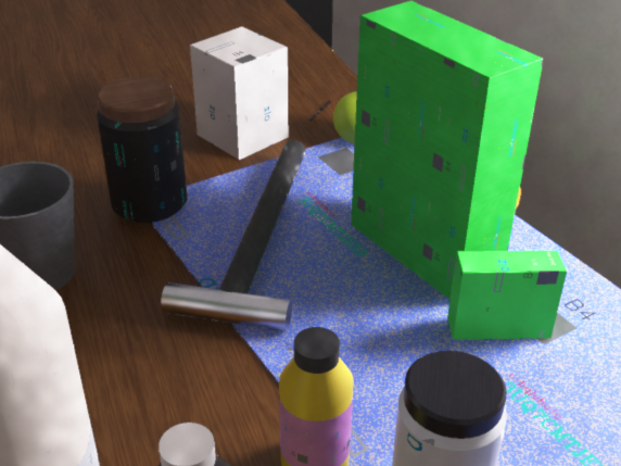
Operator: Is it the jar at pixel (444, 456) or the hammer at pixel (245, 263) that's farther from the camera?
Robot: hammer
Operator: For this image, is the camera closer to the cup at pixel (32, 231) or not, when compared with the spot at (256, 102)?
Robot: Yes
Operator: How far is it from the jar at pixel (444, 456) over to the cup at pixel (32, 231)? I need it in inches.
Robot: 16.3
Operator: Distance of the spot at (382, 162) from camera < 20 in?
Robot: No
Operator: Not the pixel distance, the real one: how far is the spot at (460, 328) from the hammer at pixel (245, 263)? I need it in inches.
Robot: 7.8
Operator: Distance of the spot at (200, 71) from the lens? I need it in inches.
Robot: 36.8
